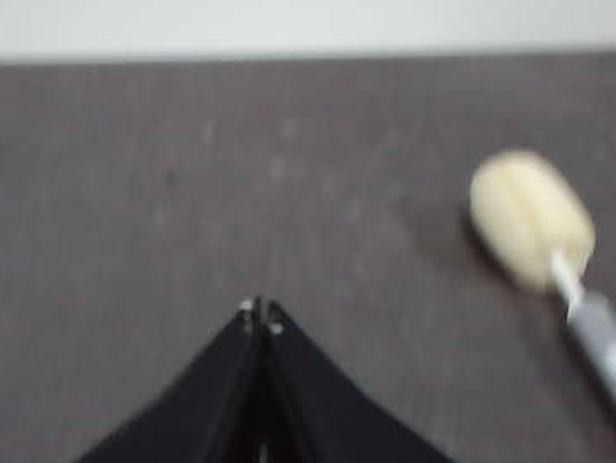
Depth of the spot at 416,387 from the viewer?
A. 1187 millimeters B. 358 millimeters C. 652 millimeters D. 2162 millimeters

B. 358 millimeters

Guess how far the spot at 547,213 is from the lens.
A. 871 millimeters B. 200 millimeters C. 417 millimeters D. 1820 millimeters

C. 417 millimeters

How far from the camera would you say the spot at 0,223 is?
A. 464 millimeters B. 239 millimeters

A. 464 millimeters

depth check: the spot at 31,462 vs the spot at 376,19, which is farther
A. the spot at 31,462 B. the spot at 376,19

B. the spot at 376,19

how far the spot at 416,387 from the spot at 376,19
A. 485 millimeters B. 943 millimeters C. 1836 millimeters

A. 485 millimeters

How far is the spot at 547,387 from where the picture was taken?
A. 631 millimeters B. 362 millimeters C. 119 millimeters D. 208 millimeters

B. 362 millimeters

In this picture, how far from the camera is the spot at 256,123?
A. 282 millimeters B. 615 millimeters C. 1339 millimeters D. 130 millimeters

B. 615 millimeters

